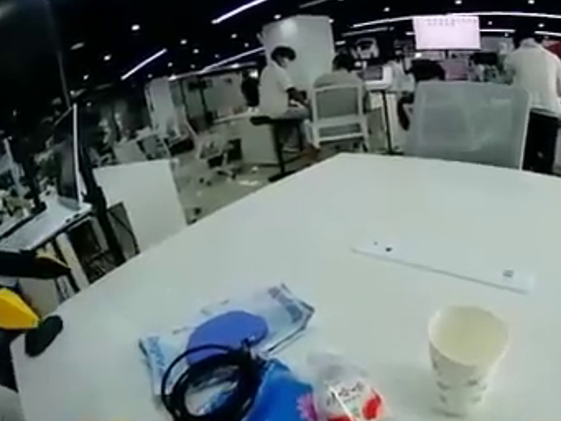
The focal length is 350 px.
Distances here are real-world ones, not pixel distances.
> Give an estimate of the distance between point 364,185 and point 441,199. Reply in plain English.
Looks like 267 millimeters.
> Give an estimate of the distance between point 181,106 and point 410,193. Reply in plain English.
Looks like 5442 millimeters.
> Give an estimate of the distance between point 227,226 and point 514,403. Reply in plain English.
Looks like 745 millimeters.
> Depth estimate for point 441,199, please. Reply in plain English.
It's about 829 millimeters away.
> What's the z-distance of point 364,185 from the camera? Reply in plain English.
Close to 1040 millimeters.
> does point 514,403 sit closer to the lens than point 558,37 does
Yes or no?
Yes
